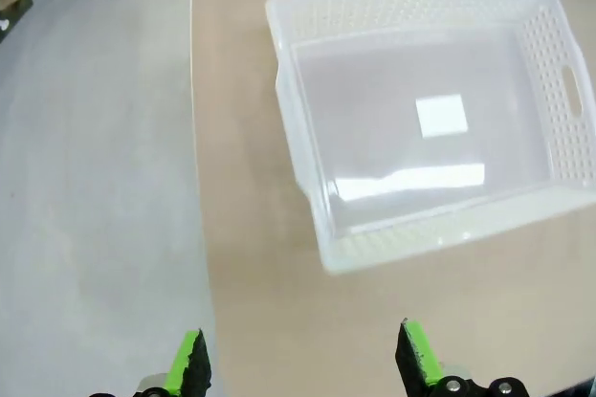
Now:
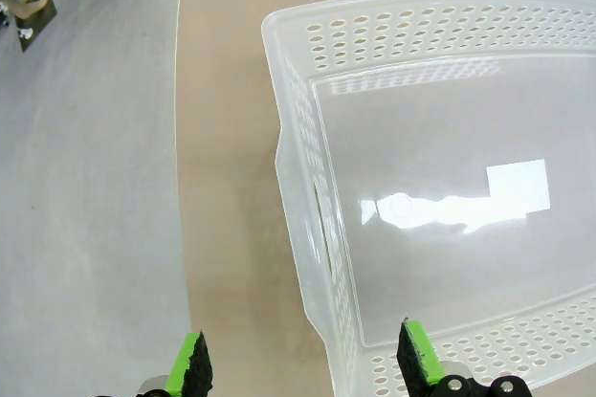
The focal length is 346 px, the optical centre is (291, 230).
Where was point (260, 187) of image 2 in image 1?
[256, 119]
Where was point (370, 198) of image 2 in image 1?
[333, 124]
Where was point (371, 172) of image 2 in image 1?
[333, 106]
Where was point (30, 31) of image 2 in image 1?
[6, 22]
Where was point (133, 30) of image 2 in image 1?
[109, 19]
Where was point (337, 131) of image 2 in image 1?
[309, 80]
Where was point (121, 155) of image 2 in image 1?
[99, 137]
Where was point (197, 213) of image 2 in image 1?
[209, 140]
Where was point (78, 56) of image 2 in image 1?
[56, 46]
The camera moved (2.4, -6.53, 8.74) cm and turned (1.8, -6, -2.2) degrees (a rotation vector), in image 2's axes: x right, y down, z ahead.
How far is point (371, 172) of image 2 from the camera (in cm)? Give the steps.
Same point in image 1: (333, 106)
Lens distortion: too large to triangulate
Depth by eye ≈ 21.3 cm
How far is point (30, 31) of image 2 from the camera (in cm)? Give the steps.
Same point in image 1: (6, 22)
Lens distortion: too large to triangulate
Depth by eye ≈ 109.9 cm
